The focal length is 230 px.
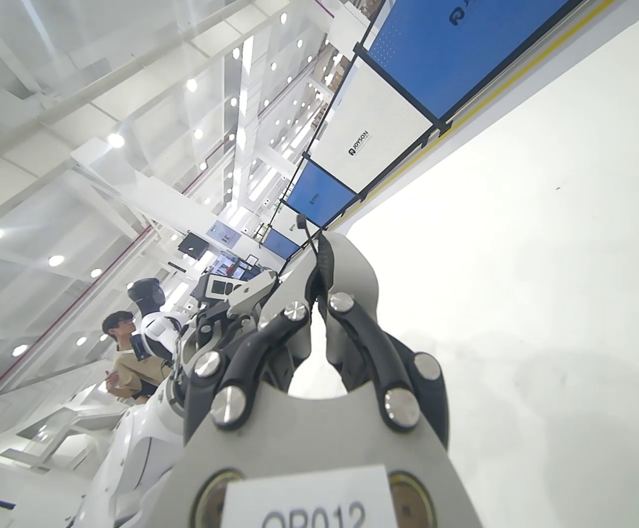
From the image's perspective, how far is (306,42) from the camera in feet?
16.870

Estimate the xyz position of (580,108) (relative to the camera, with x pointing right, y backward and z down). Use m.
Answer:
(0.275, -0.245, -0.156)

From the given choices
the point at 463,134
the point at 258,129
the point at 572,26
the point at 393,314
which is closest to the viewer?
the point at 393,314

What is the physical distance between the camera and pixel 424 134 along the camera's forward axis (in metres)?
1.954

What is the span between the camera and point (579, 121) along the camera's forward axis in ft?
0.785

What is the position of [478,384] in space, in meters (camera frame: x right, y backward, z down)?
(0.123, -0.187, 0.114)

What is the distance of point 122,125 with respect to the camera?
2.647 metres

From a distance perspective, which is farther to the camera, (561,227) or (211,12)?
(211,12)

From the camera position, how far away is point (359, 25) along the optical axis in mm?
3908

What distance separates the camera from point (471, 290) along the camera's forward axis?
0.793 feet

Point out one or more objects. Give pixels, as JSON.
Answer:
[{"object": "thin black zip tie", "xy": [302, 220]}]

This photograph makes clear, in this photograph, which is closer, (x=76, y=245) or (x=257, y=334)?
(x=257, y=334)

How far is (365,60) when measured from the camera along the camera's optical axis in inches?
64.58

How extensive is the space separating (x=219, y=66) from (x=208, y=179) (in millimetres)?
2130

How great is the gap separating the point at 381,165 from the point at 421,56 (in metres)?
0.990

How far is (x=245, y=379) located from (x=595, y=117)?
375 mm

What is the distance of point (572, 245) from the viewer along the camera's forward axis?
0.183 meters

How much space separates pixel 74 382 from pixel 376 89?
7.088 metres
